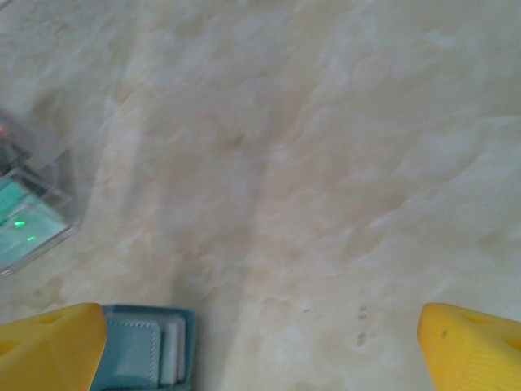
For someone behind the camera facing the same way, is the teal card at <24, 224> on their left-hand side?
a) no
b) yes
b
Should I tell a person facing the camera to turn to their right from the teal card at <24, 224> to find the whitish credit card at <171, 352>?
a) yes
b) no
b
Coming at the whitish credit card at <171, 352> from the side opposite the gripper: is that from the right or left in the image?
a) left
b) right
a
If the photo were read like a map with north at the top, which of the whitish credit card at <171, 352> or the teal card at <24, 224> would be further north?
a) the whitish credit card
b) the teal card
b
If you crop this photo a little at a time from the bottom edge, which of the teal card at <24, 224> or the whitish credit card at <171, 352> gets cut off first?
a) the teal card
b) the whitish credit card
b
